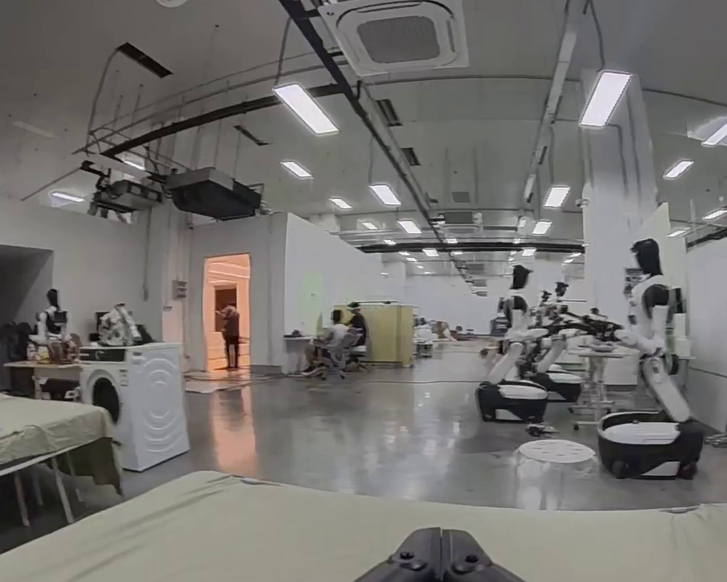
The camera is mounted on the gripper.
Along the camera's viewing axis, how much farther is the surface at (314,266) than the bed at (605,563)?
about 26.0 feet
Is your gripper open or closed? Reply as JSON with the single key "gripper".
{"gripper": "closed"}
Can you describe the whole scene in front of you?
I'm looking across a large indoor workspace with a shiny grey floor, white walls and rows of ceiling lights. Black and white robots on wheeled bases stand on the right, while a white front-loading machine and a covered table are on the left. A few people are further back, one of them standing by a warmly lit doorway.
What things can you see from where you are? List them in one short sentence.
I can see robots, a white washing machine, cloth-covered surfaces, a round white stool, a lit doorway, people and ceiling lights.
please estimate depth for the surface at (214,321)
about 27.1 feet
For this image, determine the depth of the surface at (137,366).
about 8.0 feet
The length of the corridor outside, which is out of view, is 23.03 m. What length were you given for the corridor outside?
23.03 m
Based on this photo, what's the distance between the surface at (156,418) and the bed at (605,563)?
about 9.2 feet
